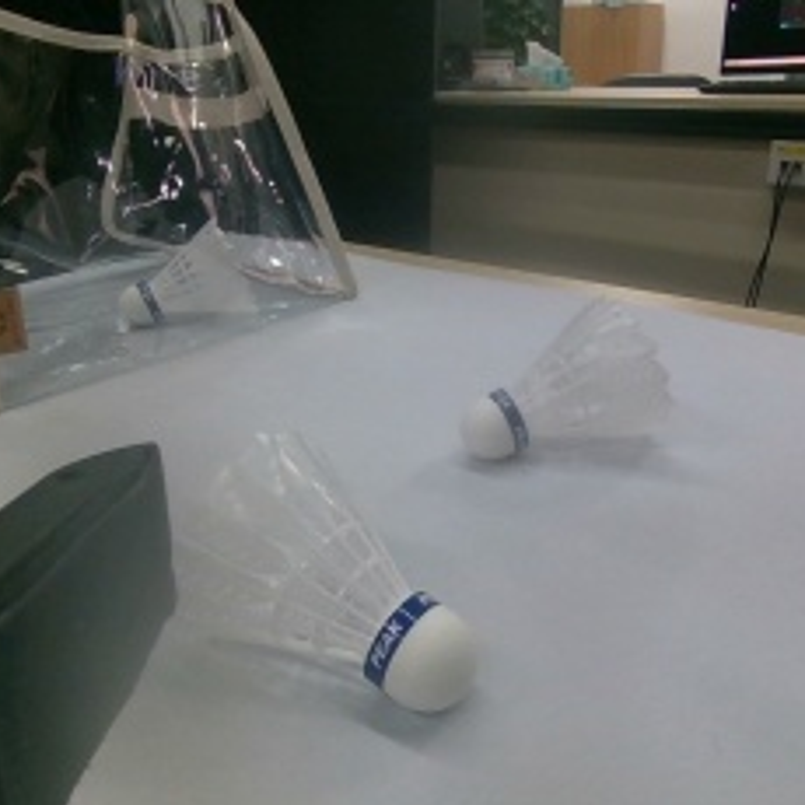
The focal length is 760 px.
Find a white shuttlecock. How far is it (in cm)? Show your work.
Position in the image: (589, 393)
Edges: (517, 454), (649, 339)
Span in pixels = √((649 − 517)² + (454 − 339)²) = 175 px
True span ≈ 7.0 cm
Distance = focal length × true span ÷ span in pixels = 760 × 7.0 ÷ 175 = 30.4 cm
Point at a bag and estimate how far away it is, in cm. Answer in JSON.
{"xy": [82, 225], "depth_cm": 42.2}
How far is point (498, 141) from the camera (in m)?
1.636
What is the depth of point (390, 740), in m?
0.186
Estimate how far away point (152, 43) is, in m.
0.420
